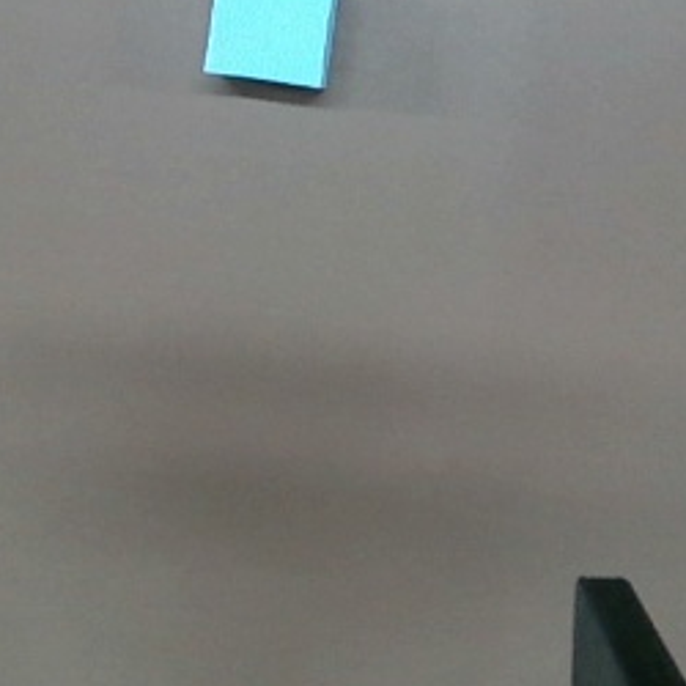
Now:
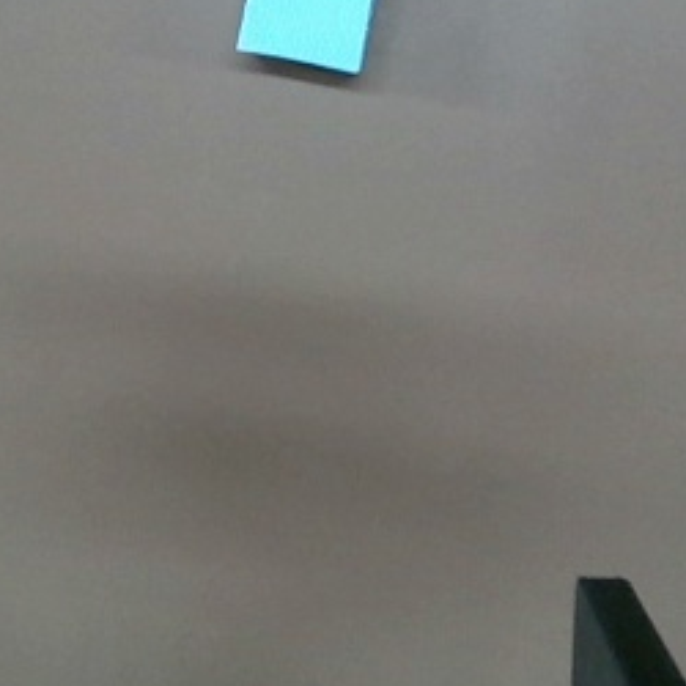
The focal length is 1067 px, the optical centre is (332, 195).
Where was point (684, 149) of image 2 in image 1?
[638, 146]
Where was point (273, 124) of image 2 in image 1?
[243, 144]
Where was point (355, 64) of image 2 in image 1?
[317, 81]
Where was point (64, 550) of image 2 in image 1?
[61, 569]
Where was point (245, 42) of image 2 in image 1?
[212, 65]
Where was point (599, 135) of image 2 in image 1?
[556, 137]
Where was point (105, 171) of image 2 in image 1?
[84, 197]
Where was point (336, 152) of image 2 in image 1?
[304, 167]
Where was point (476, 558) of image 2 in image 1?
[462, 555]
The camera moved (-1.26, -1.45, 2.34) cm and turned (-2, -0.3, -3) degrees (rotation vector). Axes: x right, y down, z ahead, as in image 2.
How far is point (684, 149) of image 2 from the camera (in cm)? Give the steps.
Same point in image 1: (638, 146)
Lens distortion: small
Without the rotation = (638, 146) rotated by (2, 0.3, 3) degrees = (648, 125)
Shift in x = 648 - 684 = -36 px
Pixels from centre = 648 - 332 = 316 px
Depth = (focal length * move right - pixels from centre * move ahead) / shift = (1067 * (-1.26) - 316 * 2.34) / (-36) = (-1344.42 - 739.44) / (-36) = -2083.86 / (-36) = 57.9 cm
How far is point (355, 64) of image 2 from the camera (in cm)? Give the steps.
Same point in image 1: (317, 81)
Lens distortion: small
Without the rotation = (317, 81) rotated by (2, 0.3, 3) degrees = (330, 43)
Shift in x = 330 - 355 = -25 px
Pixels from centre = 330 - 332 = -2 px
Depth = (focal length * move right - pixels from centre * move ahead) / shift = (1067 * (-1.26) - (-2) * 2.34) / (-25) = (-1344.42 - (-4.68)) / (-25) = -1339.74 / (-25) = 53.6 cm
